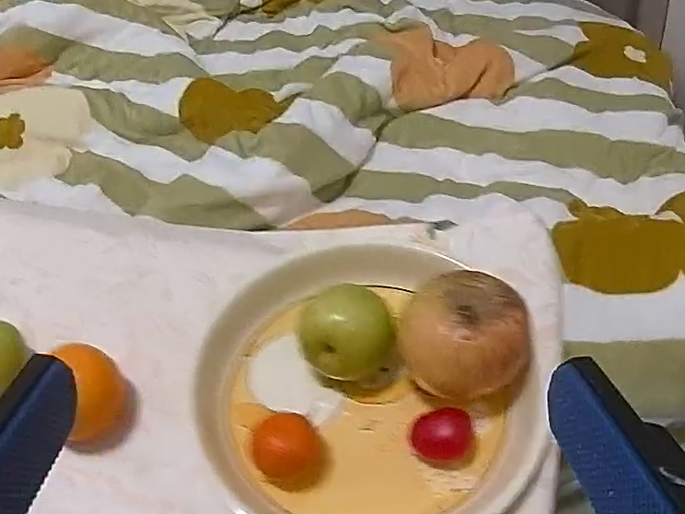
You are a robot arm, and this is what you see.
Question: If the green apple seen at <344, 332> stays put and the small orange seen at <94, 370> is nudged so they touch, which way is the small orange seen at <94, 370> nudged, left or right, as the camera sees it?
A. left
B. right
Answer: B

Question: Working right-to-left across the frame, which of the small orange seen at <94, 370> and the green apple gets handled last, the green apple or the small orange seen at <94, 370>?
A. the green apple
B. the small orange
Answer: B

